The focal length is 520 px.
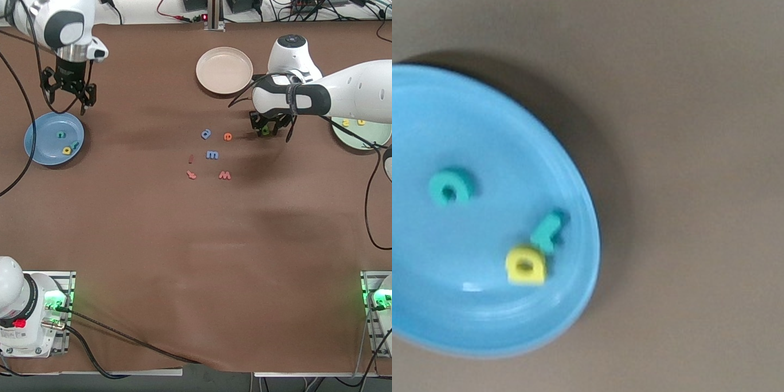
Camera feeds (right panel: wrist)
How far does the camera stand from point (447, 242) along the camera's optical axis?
1.057ft

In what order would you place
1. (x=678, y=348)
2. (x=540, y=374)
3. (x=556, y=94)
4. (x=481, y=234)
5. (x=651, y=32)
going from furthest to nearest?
(x=540, y=374) > (x=678, y=348) > (x=481, y=234) > (x=556, y=94) > (x=651, y=32)

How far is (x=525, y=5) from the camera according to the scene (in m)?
0.25

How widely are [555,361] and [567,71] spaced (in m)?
0.21

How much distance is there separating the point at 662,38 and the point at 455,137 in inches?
4.71

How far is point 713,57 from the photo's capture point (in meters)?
0.25

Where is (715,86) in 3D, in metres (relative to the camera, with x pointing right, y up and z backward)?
(0.059, 0.051, -0.255)

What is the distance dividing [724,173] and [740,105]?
0.119 ft

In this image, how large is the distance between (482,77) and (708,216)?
0.463ft

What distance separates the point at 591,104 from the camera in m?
0.27

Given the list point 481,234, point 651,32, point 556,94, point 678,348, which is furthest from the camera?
point 678,348

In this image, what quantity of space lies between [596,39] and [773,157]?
10.4cm

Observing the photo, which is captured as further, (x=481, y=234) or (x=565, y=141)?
(x=481, y=234)

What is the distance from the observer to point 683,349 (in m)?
0.34

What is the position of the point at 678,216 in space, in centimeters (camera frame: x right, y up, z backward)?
(4.9, -1.2, -29.2)

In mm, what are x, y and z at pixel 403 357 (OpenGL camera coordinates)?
(-146, -128, -393)

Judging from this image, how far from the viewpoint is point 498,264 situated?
324mm

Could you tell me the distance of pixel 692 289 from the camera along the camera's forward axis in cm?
31.4

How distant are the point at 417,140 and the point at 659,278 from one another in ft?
0.53

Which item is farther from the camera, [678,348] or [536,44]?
[678,348]

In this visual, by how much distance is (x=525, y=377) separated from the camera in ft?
1.24

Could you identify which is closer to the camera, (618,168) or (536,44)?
(536,44)

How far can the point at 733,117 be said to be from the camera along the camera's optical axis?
10.26 inches
